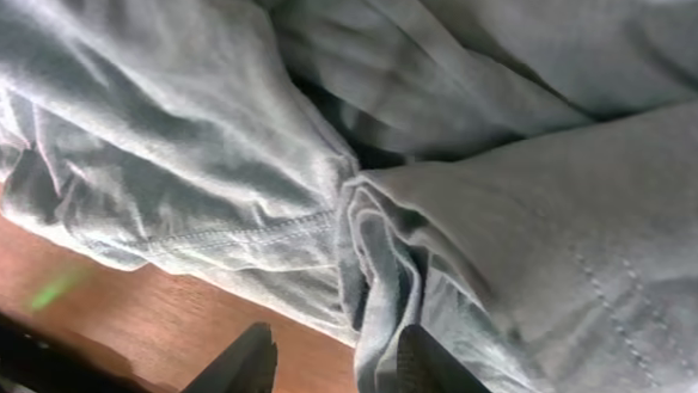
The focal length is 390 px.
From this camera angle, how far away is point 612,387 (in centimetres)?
8.5

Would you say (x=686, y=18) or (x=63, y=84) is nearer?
(x=686, y=18)

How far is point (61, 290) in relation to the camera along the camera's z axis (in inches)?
9.30

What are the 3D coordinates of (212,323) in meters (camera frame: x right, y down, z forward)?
(-0.075, 0.069, 0.208)

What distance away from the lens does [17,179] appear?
6.09 inches

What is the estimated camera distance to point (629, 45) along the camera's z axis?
0.097 m

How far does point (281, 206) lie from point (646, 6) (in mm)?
113

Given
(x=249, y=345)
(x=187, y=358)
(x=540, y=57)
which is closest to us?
(x=249, y=345)

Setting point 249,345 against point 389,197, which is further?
point 389,197

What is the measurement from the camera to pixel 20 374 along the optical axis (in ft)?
0.863

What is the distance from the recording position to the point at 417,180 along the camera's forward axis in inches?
3.97

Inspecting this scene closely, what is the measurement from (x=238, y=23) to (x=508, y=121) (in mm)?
77

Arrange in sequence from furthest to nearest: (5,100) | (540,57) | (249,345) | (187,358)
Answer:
(187,358) > (5,100) > (540,57) > (249,345)

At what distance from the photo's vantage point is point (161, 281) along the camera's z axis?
0.666 ft

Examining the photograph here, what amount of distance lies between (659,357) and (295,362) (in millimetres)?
163

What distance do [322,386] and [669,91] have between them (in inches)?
7.65

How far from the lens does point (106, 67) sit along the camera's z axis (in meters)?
0.124

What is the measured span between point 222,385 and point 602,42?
0.374 ft

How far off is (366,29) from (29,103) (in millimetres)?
135

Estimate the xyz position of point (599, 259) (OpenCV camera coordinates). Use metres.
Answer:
(0.052, 0.013, 0.082)

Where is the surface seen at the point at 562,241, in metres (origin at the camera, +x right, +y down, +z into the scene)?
(0.045, 0.010, 0.084)

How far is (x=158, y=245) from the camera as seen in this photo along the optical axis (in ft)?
0.484

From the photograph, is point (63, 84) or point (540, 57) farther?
point (63, 84)
